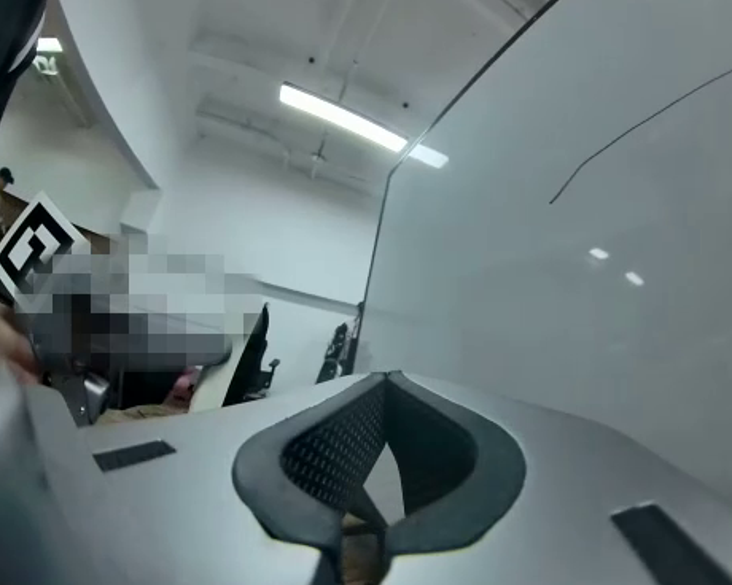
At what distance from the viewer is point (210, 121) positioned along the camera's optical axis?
2.222 metres

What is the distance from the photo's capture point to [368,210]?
131.51 inches

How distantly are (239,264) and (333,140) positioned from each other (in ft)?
6.131

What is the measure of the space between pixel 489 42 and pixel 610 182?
232.8 cm

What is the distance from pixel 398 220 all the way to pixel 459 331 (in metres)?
0.406

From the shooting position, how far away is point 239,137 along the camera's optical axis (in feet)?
8.280

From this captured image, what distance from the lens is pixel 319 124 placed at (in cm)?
234.7

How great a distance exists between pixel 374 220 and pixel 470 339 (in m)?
3.255

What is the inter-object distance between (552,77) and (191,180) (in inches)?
140.04

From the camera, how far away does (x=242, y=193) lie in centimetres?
273.6

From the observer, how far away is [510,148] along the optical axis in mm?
275

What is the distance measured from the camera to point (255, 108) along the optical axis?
2.185 metres

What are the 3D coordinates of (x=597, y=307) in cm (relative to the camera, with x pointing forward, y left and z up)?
(15.3, -19.6, -2.1)

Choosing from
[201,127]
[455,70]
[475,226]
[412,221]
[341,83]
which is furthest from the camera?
[201,127]

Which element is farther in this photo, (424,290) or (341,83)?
(341,83)

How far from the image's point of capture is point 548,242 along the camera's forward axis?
8.26 inches

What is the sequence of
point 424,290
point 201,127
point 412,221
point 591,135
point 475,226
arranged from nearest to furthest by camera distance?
point 591,135 < point 475,226 < point 424,290 < point 412,221 < point 201,127

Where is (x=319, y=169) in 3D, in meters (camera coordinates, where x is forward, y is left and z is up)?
(2.954, 0.670, 1.635)

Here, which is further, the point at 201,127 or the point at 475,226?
the point at 201,127

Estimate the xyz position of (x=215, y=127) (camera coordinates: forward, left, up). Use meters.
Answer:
(2.384, 1.987, 1.976)

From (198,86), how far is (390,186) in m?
3.012

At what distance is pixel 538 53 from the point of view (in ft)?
0.682

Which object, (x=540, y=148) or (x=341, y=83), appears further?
(x=341, y=83)
